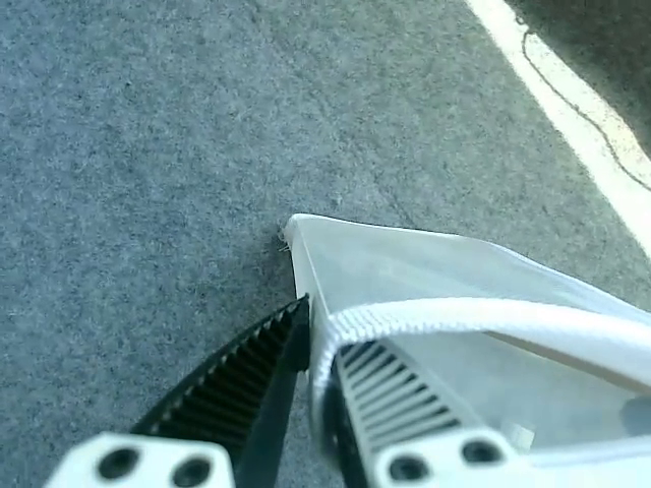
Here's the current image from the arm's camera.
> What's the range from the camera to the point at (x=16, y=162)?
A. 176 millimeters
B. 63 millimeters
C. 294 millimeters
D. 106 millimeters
C
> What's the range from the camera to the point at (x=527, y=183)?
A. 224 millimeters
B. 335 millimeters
B
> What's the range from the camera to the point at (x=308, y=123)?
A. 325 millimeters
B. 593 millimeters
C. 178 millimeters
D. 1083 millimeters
A
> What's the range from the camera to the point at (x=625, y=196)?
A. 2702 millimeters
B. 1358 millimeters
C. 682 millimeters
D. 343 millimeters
D
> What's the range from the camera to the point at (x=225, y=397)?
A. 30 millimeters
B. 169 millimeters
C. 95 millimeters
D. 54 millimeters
C
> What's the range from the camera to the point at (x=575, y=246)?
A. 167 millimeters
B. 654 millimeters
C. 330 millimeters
C
